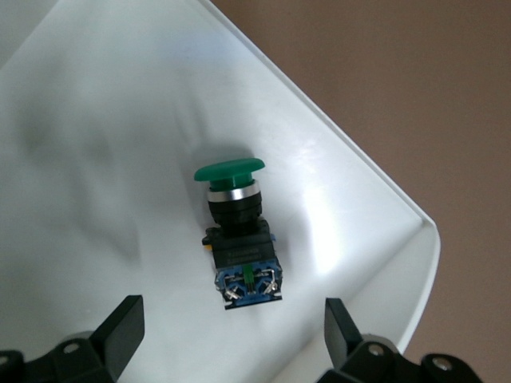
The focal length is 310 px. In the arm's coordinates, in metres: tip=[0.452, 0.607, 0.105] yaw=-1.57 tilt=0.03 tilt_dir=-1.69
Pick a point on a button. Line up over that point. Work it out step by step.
Button: at (235, 231)
Spot straight below the gripper: (237, 297)
Offset right in the picture ≈ 0.000 m
Offset up in the picture ≈ 0.036 m
Picture right, in the arm's axes = (cos(yaw), sin(yaw)) = (cos(-1.57), sin(-1.57)) = (0.001, -1.000)
Picture up, in the arm's axes = (-sin(yaw), cos(yaw)) = (1.000, 0.001)
Move = offset right · picture right + offset up · picture up = 0.000 · (0.001, -1.000) + 0.036 · (1.000, 0.001) = (0.036, 0.000) m
Target = tip + move = (0.452, 0.607) + (0.036, 0.000) = (0.488, 0.607) m
Length of the move = √(0.036² + 0.000²) = 0.036 m
Lined up before the move (within 0.02 m)? 0.036 ≥ 0.02, so no
